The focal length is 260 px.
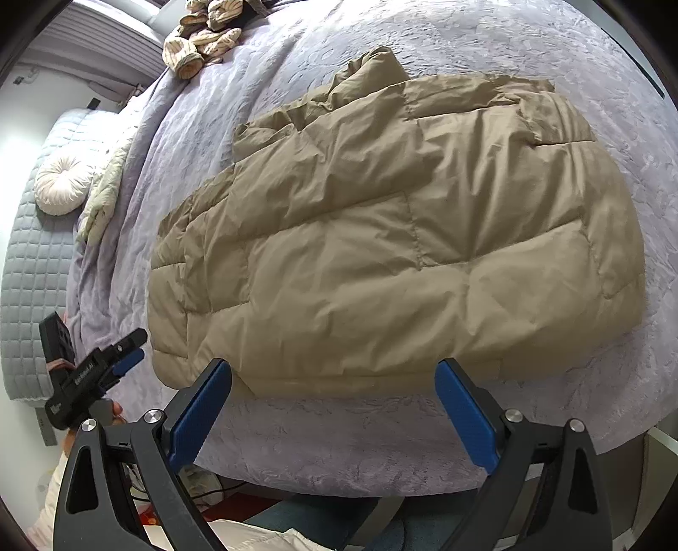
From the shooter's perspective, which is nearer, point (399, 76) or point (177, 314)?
point (399, 76)

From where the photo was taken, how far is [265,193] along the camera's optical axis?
0.683 ft

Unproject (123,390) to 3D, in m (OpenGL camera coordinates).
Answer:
(-0.541, -0.262, -0.486)

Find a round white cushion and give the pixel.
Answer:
(61, 184)

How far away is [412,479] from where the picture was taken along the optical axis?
18.8 centimetres

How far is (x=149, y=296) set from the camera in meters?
0.299

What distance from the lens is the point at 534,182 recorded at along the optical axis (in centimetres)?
11.6

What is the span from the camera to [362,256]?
0.172 m

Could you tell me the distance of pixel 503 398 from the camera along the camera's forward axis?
0.543 ft

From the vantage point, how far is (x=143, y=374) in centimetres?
43.7

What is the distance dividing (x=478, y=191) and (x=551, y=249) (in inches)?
2.29

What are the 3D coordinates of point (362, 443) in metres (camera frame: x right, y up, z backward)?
(0.029, -0.141, -0.212)

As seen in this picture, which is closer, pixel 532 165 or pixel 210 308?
pixel 532 165

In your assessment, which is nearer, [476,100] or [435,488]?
[476,100]

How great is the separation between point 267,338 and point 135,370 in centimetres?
50.7

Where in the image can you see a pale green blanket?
(101, 198)

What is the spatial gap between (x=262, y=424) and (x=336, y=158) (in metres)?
0.277

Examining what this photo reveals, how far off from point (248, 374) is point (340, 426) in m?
0.099

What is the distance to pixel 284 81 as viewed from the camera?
347mm

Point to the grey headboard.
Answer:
(30,271)
